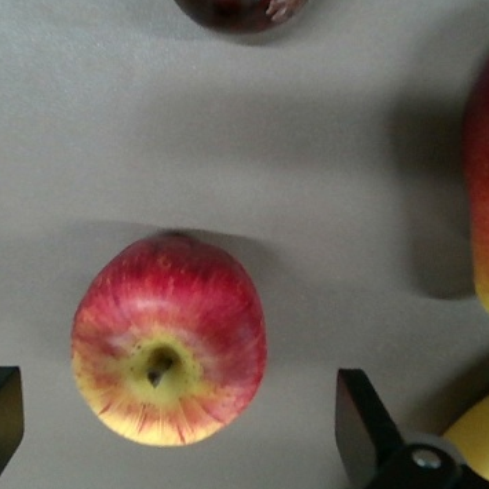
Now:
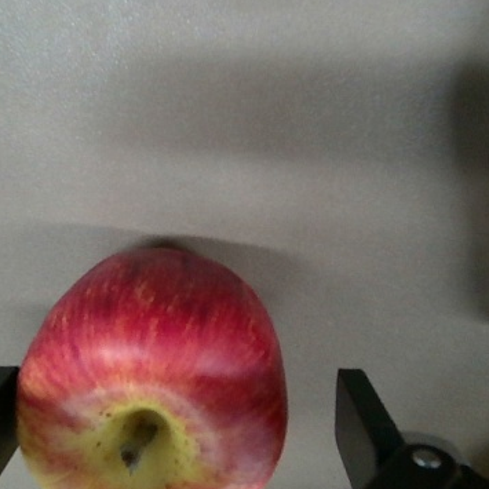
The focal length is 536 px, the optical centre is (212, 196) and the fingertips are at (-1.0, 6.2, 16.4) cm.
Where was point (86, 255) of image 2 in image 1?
[114, 244]
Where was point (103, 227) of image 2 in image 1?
[128, 222]
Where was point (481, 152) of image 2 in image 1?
[414, 164]
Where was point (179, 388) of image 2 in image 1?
[189, 325]
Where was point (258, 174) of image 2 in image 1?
[246, 181]
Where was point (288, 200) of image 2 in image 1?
[270, 201]
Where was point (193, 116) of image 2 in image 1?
[198, 137]
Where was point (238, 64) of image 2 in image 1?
[231, 99]
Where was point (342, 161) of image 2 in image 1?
[310, 171]
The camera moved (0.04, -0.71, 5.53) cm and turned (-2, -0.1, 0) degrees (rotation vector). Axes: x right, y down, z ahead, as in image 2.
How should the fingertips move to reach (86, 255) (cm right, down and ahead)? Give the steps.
Match in image 1: (114, 244)
Lens distortion: small
Corrected for the turn = (114, 244) rotated by (2, 0.1, 0) degrees = (115, 225)
Shift in y = 225 - 255 = -30 px
Pixels from centre = 225 - 196 = 29 px
Depth = (focal length * move down - pixels from centre * move ahead) / shift = (536 * (-0.71) - 29 * 5.53) / (-30) = (-380.56 - 160.37) / (-30) = -540.93 / (-30) = 18.0 cm
Right of the camera = (x - centre x) * depth / focal length = (86 - 212) * 18.0 / 536 = -4.2 cm
Down from the camera = (y - centre y) * depth / focal length = (255 - 196) * 18.0 / 536 = 2.0 cm
Offset = (right, down, depth) - fingertips = (-4.2, 2.0, 18.0) - (-1.0, 6.2, 16.4) = (-3.2, -4.2, 1.6) cm
Is that point where the fingertips would close? no
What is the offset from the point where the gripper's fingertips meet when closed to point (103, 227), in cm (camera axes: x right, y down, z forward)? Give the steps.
Match in image 1: (128, 222)
Lens distortion: small
Corrected for the turn = (128, 222) rotated by (2, 0.1, 0) degrees = (129, 203)
Shift in x = 129 - 103 = 26 px
Pixels from centre = 129 - 212 = -83 px
Depth = (focal length * move right - pixels from centre * move ahead) / shift = (536 * 0.04 - (-83) * 5.53) / 26 = (21.44 - (-458.99)) / 26 = 480.43 / 26 = 18.5 cm
Right of the camera = (x - centre x) * depth / focal length = (103 - 212) * 18.5 / 536 = -3.8 cm
Down from the camera = (y - centre y) * depth / focal length = (227 - 196) * 18.5 / 536 = 1.1 cm
Offset = (right, down, depth) - fingertips = (-3.8, 1.1, 18.5) - (-1.0, 6.2, 16.4) = (-2.8, -5.1, 2.1) cm
Is that point where the fingertips would close? no
